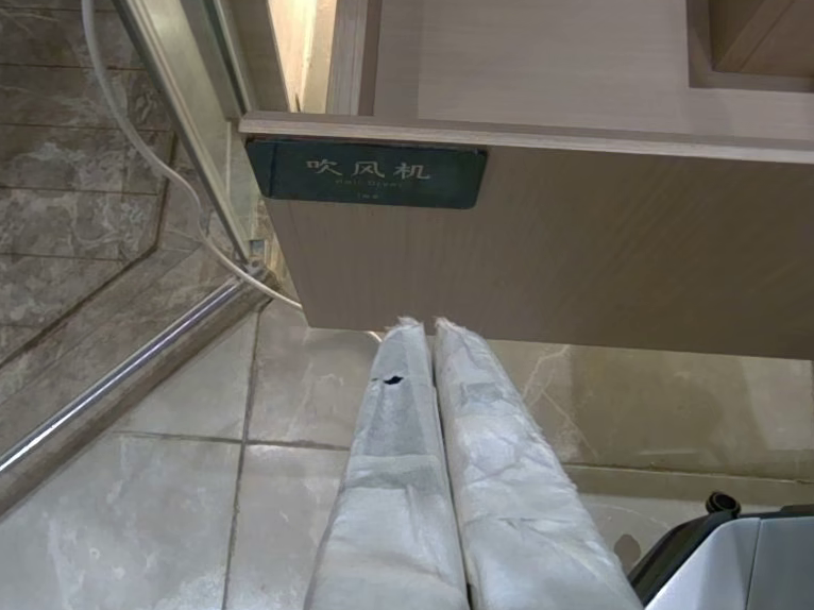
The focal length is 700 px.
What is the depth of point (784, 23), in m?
0.442
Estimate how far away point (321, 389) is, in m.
0.707
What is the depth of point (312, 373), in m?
0.711
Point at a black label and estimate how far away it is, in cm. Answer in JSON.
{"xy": [368, 174], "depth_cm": 28.8}
